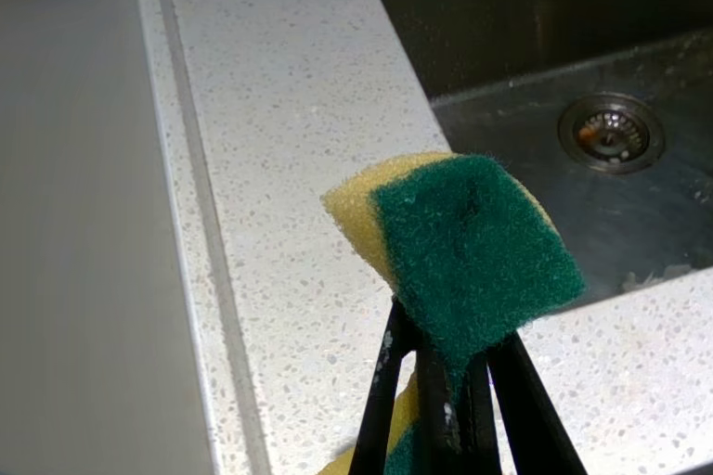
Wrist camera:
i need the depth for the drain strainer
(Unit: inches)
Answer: about 26.1 inches
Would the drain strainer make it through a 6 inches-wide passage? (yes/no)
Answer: yes
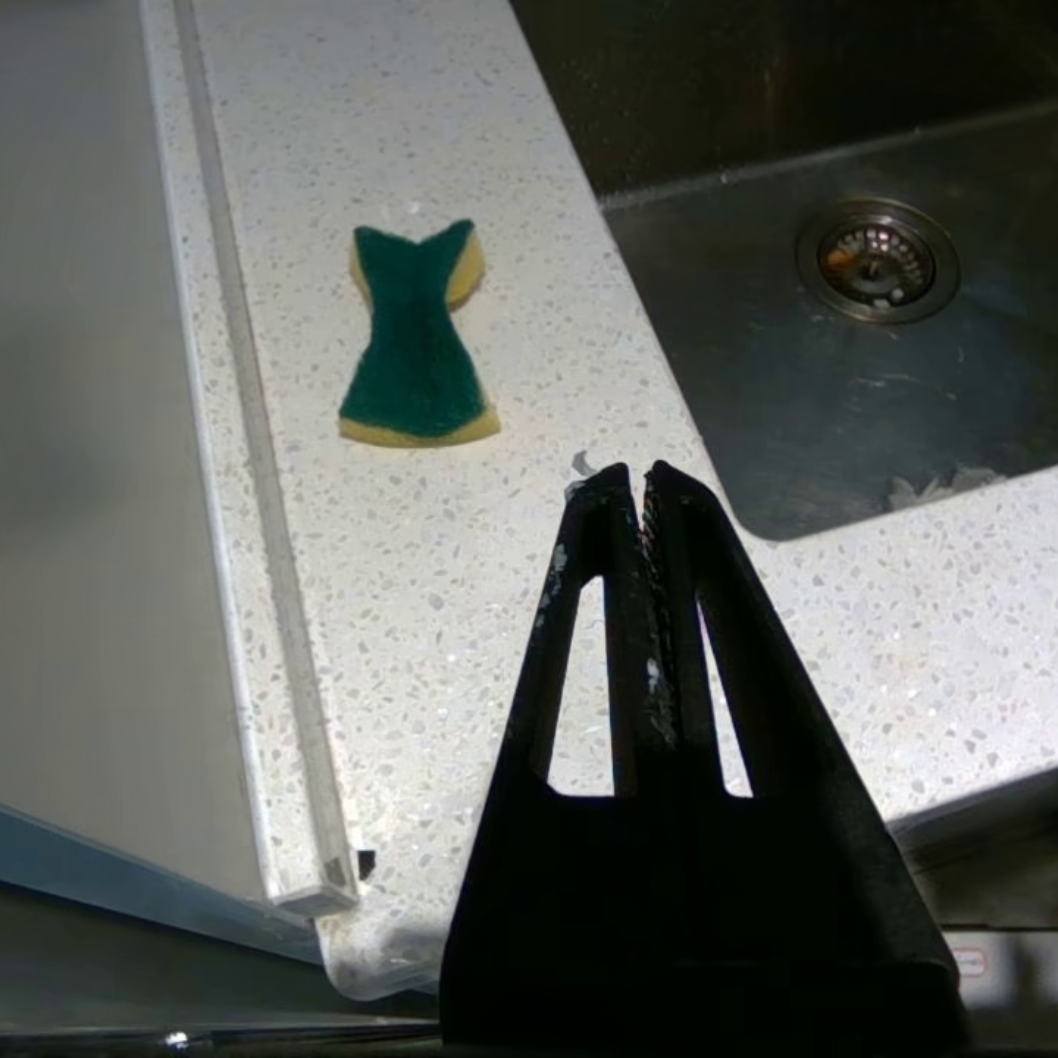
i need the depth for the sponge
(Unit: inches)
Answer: about 13.8 inches
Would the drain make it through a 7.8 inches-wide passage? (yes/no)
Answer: yes
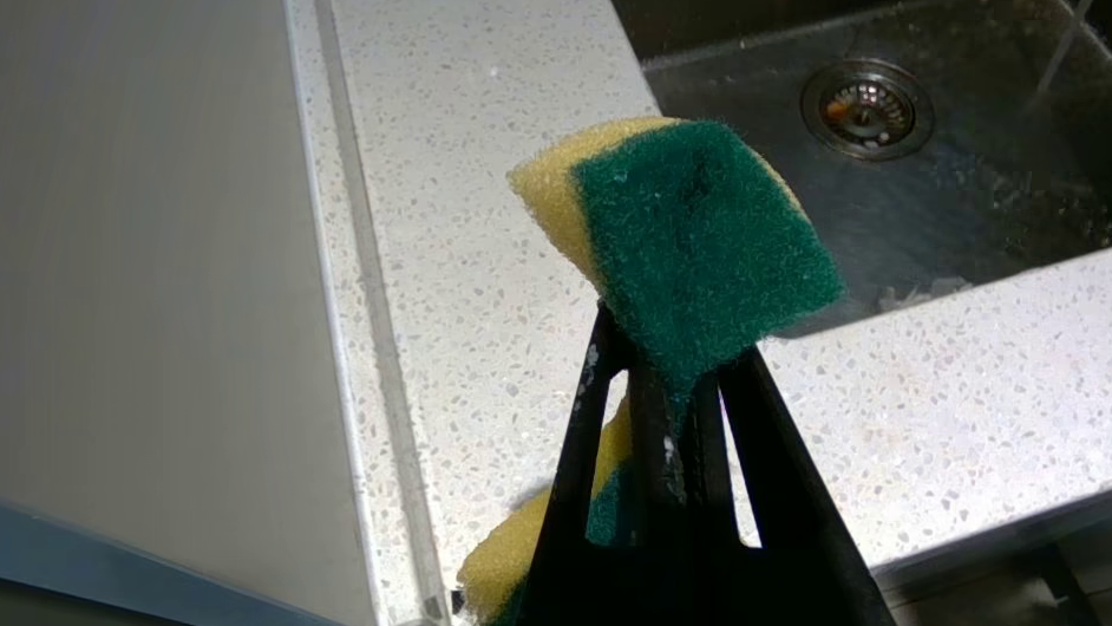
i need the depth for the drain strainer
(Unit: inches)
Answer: about 26.3 inches
